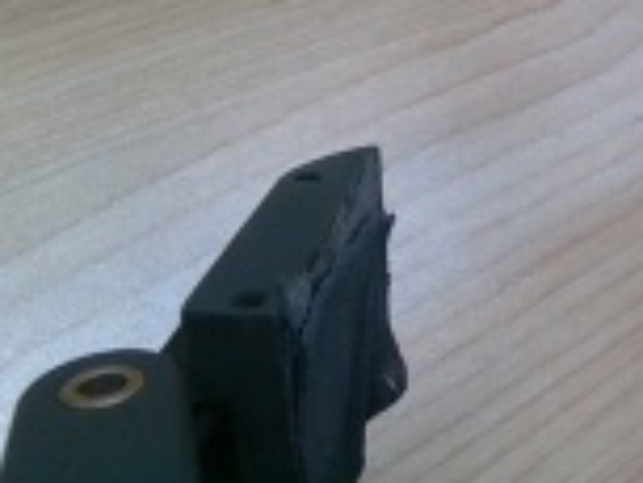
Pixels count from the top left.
> Are the camera and point (x=624, y=262) separated by more than 0.24 m?
no
> Depth to point (x=119, y=48), please. Use a full sentence.
The depth at point (x=119, y=48) is 0.174 m.
> Depth to point (x=39, y=23), please. Use a full sentence.
The distance from the camera to point (x=39, y=23) is 0.174 m.
> Is point (x=611, y=434) in excess of 0.4 m from the lens?
no
> Checking: how far is point (x=325, y=90) from my camera right now? Use a full sentence.
Measured from the camera, point (x=325, y=90) is 0.177 m away.
> What's the depth of point (x=640, y=77) in this frame? Use a full sentence.
The distance from the camera to point (x=640, y=77) comes out to 0.190 m.
> 0.34 m: is point (x=69, y=65) farther than that from the camera?
no
